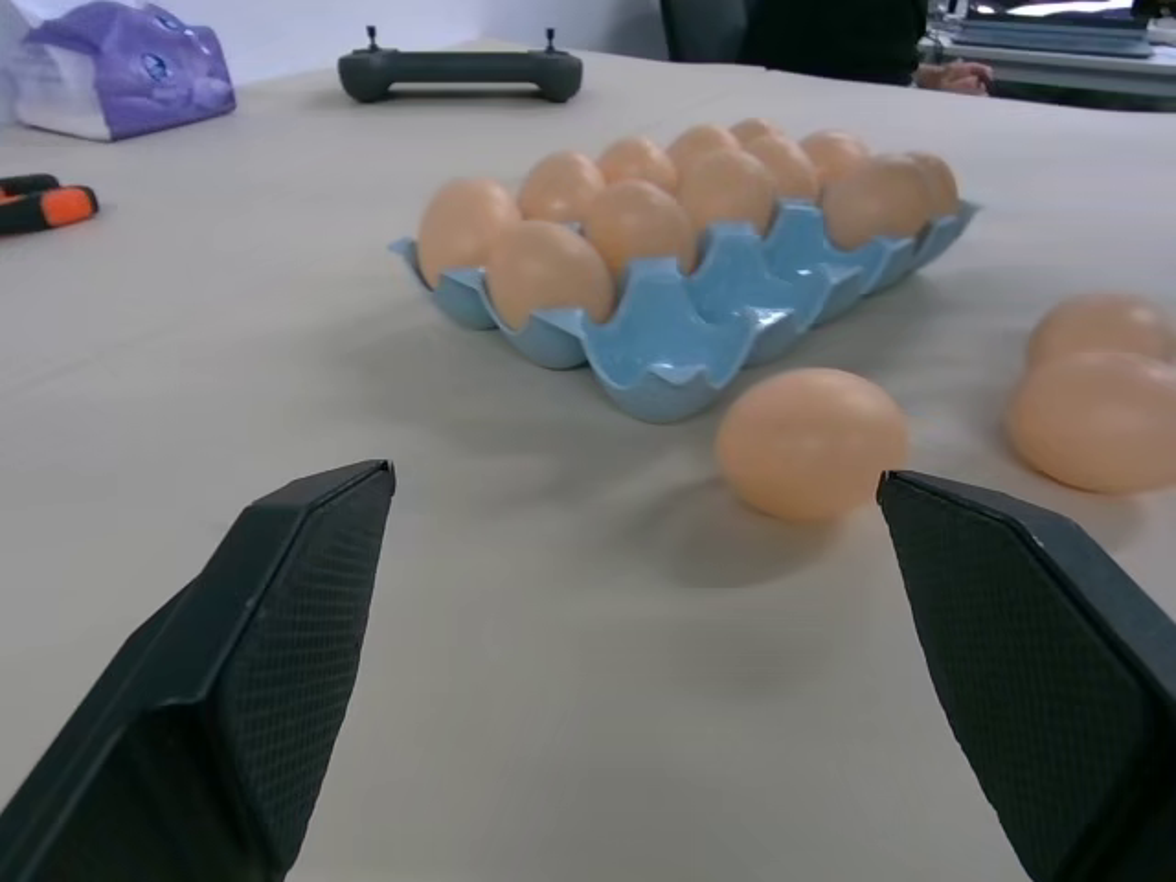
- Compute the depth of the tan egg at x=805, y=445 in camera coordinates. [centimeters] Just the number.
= 17.8
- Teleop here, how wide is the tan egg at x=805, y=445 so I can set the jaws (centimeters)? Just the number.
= 4.7
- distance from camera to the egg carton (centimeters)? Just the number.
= 24.0
